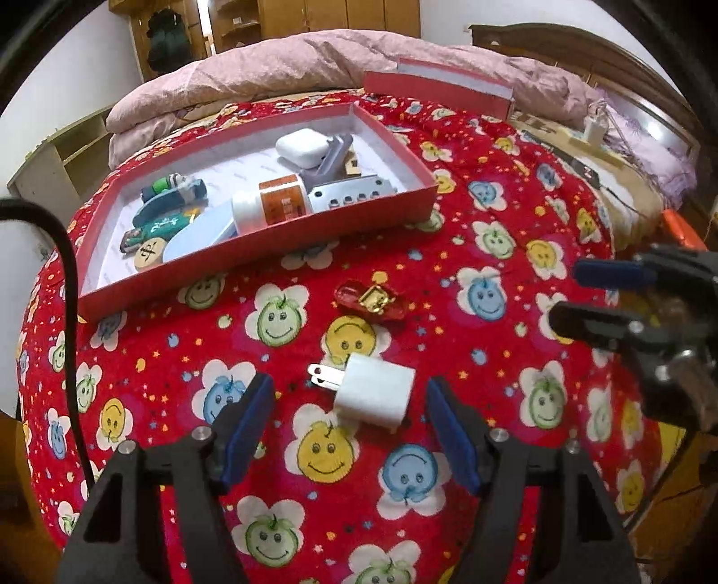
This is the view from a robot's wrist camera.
Find the depth of pixel (149,176).
roughly 218 mm

What is the depth value of pixel (309,384)?
roughly 129 mm

What's the depth to pixel (515,454)?
roughly 61 mm

Depth comparison between pixel (260,442) and pixel (479,272): which is farther?
pixel (479,272)

